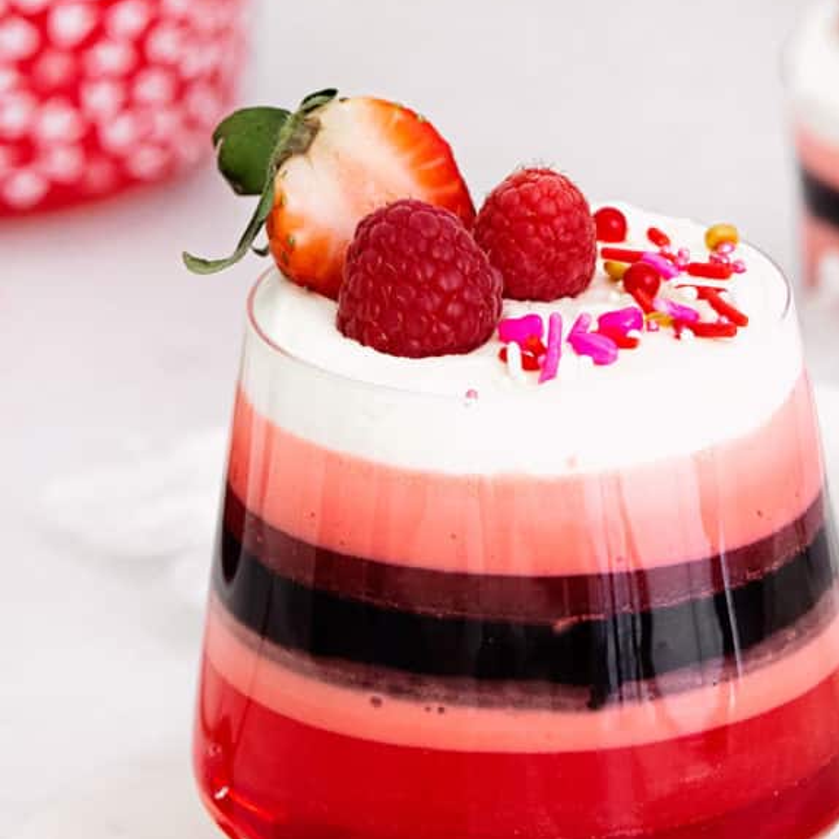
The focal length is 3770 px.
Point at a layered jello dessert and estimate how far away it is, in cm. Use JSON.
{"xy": [522, 564], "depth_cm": 46.8}
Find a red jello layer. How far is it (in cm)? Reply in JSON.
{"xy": [532, 813], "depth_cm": 47.3}
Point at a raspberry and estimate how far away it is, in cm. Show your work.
Pixel: (418, 284)
Edges: (352, 241), (491, 332)
Apparent span = sqrt((491 - 352)^2 + (332 - 241)^2) = 166 px
Physical span: about 2.1 cm
Depth = focal length * physical span / apparent span = 3770 * 2.1 / 166 = 47.7 cm
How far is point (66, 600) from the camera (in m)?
0.653
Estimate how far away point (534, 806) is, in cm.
47.2
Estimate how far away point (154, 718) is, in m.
0.602
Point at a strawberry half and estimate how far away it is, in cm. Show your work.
Pixel: (328, 177)
Edges: (184, 255), (448, 148)
Apparent span = sqrt((448 - 184)^2 + (255 - 148)^2) = 285 px
Physical span: about 3.8 cm
Depth = focal length * physical span / apparent span = 3770 * 3.8 / 285 = 50.3 cm
